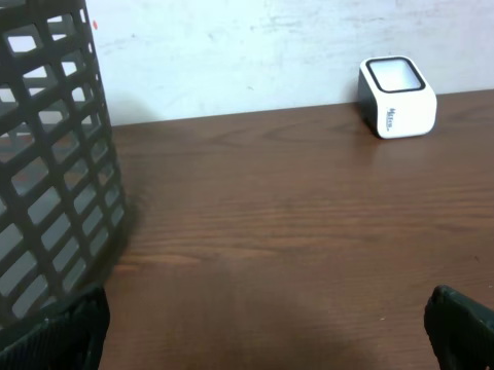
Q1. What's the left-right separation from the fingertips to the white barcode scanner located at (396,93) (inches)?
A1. Right 7.0 in.

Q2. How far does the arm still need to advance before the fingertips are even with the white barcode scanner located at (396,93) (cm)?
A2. Approx. 39.5 cm.

